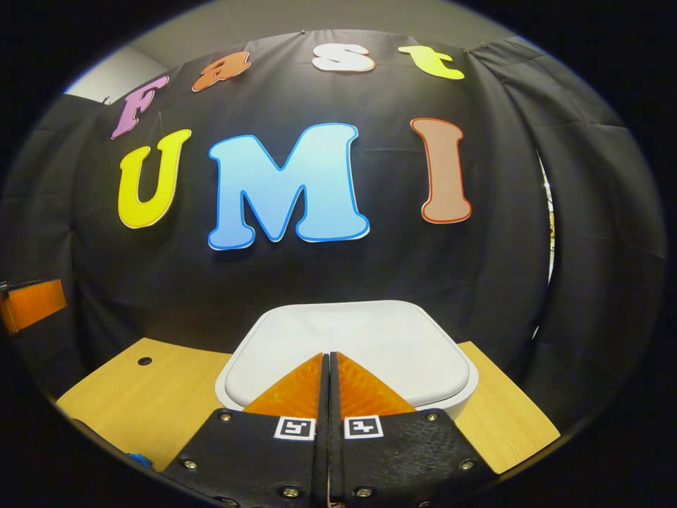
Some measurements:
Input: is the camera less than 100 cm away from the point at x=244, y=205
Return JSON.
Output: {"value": true}
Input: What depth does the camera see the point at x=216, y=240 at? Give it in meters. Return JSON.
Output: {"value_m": 0.447}
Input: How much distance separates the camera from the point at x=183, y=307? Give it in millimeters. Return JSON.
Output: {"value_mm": 494}
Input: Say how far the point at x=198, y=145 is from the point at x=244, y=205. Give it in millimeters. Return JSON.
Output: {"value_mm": 249}
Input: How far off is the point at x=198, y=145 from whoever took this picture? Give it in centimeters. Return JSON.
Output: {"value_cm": 42.3}
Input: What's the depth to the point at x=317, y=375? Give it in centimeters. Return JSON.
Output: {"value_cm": 11.1}
